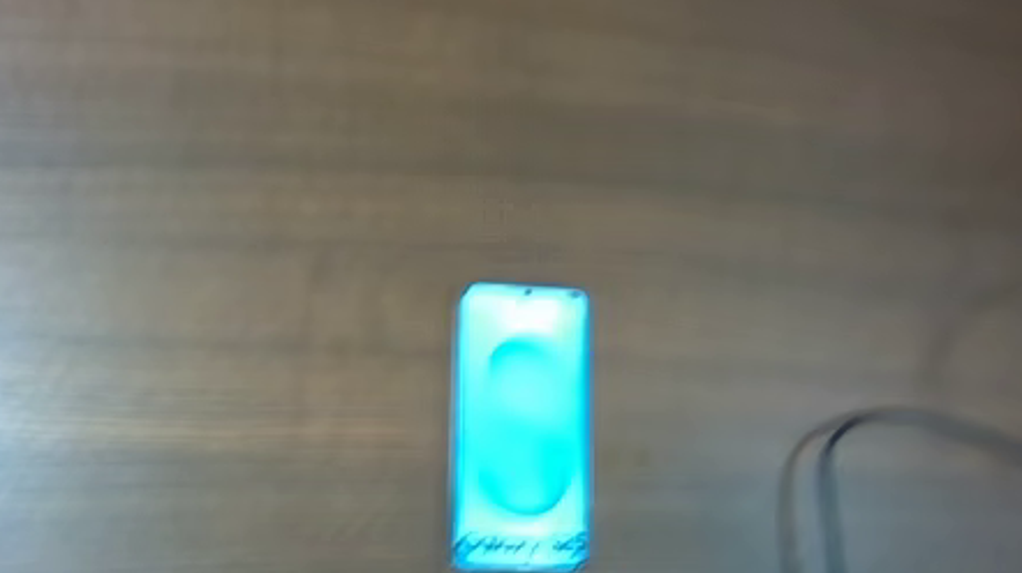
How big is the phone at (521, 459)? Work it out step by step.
Real span ≈ 14.8 cm
Opposite edges: (521, 285), (521, 571)
Apparent span = 571 - 285 = 286 px
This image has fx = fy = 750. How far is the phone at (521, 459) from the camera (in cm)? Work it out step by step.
Depth = focal length · real span / apparent span = 750 · 14.8 / 286 = 38.8 cm
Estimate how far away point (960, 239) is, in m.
0.460
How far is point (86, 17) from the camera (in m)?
0.388
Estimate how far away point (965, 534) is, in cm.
43.3
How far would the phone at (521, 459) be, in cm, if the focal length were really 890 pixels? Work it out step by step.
Depth = focal length · real span / apparent span = 890 · 14.8 / 286 = 46.1 cm
